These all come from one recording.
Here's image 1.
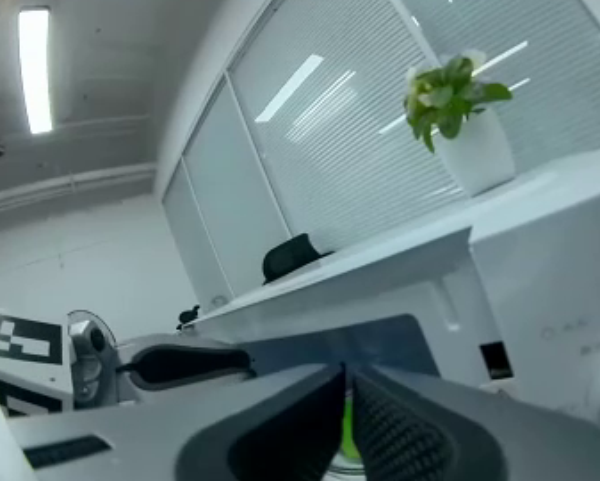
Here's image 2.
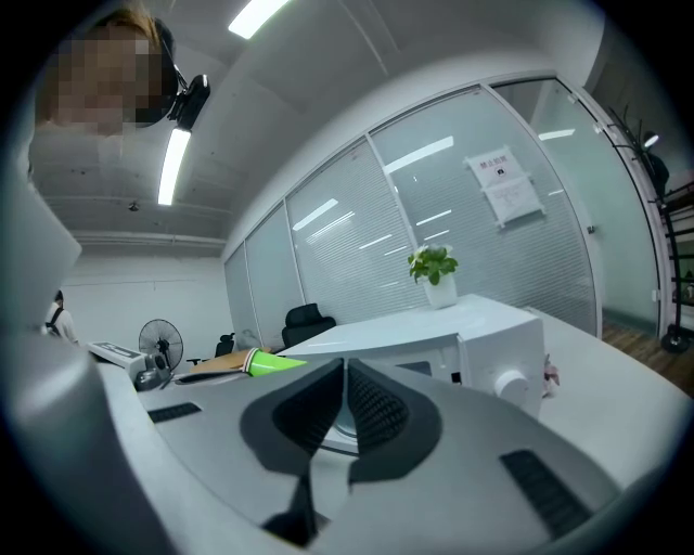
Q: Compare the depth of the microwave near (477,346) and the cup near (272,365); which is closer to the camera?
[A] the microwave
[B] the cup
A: [A] the microwave
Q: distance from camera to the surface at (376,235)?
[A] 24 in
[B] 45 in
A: [B] 45 in
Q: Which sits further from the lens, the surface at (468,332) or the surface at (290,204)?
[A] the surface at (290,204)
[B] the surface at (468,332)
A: [A] the surface at (290,204)
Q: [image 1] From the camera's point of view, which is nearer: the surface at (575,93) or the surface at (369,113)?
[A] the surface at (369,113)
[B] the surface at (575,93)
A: [B] the surface at (575,93)
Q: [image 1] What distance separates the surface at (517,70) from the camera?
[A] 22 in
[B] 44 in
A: [A] 22 in
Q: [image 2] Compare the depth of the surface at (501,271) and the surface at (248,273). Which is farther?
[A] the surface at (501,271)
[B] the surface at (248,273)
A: [B] the surface at (248,273)
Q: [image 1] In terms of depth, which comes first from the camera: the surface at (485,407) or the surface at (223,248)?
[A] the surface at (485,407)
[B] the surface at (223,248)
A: [A] the surface at (485,407)
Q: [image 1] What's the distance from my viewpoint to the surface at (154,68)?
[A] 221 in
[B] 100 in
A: [B] 100 in
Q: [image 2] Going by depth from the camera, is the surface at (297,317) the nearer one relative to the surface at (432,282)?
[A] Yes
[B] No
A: [B] No
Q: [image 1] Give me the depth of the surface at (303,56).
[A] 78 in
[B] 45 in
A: [B] 45 in
